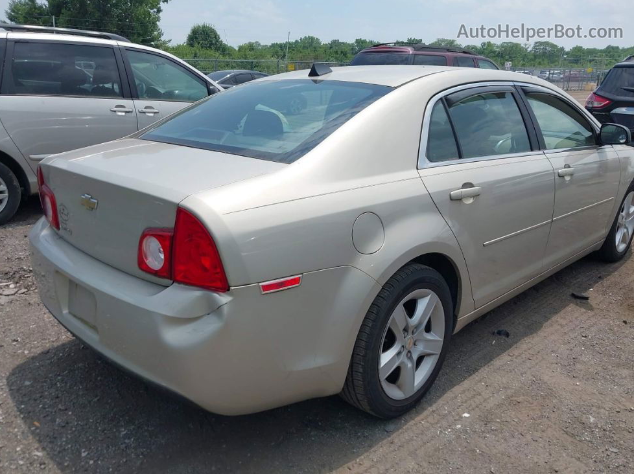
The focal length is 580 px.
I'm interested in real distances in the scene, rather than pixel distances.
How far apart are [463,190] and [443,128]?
355mm

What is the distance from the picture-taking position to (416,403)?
291cm

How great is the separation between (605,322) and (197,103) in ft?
10.1

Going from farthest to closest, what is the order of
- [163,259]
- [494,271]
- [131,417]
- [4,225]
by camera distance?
[4,225] > [494,271] > [131,417] > [163,259]

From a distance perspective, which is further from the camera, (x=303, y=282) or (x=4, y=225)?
(x=4, y=225)

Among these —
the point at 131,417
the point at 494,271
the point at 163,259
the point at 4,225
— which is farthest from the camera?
the point at 4,225

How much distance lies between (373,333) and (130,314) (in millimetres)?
1006

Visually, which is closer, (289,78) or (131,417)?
(131,417)

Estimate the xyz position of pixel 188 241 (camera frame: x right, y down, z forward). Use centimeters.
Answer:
(-46, 2, 210)

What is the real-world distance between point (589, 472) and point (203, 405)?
66.1 inches

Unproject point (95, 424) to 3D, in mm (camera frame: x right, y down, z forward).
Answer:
(-1025, 869, 2679)

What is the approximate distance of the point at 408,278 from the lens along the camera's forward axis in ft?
8.62

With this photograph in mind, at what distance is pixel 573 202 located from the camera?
13.0 ft

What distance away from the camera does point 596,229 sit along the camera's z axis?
4477mm

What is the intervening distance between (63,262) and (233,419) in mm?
1070

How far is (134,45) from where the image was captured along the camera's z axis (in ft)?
20.7

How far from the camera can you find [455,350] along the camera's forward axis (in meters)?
3.55

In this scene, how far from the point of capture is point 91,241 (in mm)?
2524

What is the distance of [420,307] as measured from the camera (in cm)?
280

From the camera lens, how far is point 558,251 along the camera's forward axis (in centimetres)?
397

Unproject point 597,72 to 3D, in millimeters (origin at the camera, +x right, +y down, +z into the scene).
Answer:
(15198, -8940, 31716)

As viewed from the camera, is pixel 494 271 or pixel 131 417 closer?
pixel 131 417

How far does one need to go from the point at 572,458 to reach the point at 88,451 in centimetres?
213
